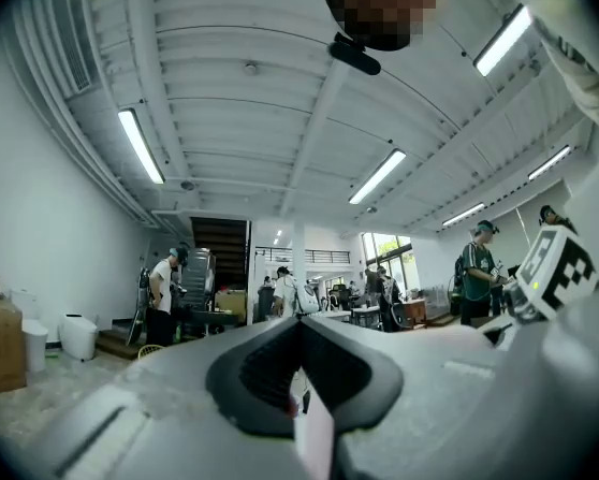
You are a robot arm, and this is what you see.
What's the camera depth reading for the point at x=287, y=179 (m)? The depth of the point at x=287, y=179 is 2.5 metres.
How much is the distance from the point at x=293, y=154 to the point at x=207, y=331 (m)? In the real scene, the point at x=293, y=154 and the point at x=207, y=331 are separated by 2.8 metres, point to point.
Need the farther of the point at x=228, y=229 and the point at x=248, y=132 from the camera. Out of the point at x=228, y=229 and the point at x=248, y=132, the one further from the camera is the point at x=228, y=229.
For this image, determine the depth of the point at x=207, y=331. Use m. The camera sees the point at x=207, y=331 at a depth of 2.0 metres.
Estimate the distance between the camera and the point at x=293, y=154. Use m. The distance between the camera and the point at x=293, y=154 comes out to 2.0 metres.
1.8 metres: is the point at x=280, y=180 farther than that from the camera? Return a boolean. True
How far are the point at x=228, y=229 and the point at x=280, y=180 from each other (m)? The Euclidean distance from the point at x=228, y=229 to the point at x=280, y=180 measures 1.7 metres.
